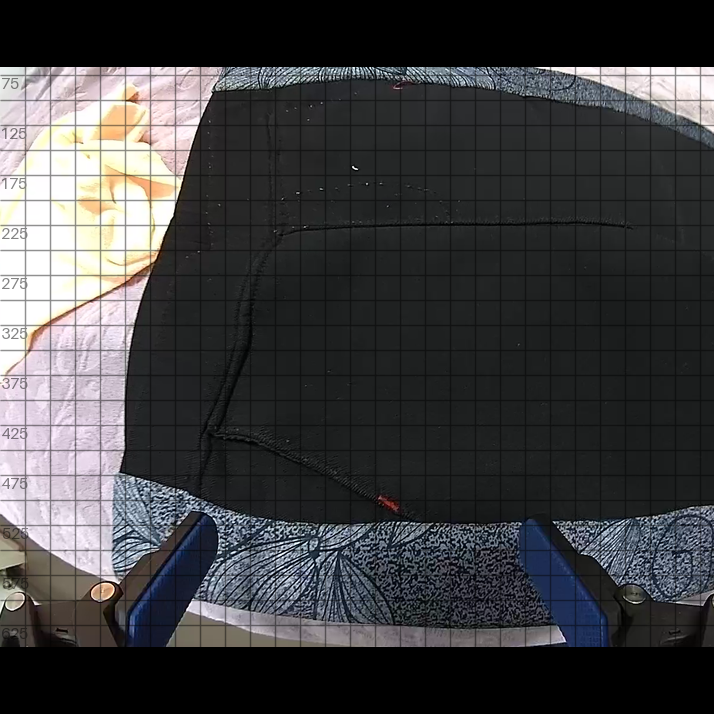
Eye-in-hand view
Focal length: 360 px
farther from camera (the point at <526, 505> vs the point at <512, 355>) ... point at <512, 355>
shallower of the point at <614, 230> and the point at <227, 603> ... point at <227, 603>
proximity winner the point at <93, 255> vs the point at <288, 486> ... point at <288, 486>
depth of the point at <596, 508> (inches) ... 5.0
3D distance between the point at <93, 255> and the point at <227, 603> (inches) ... 10.9
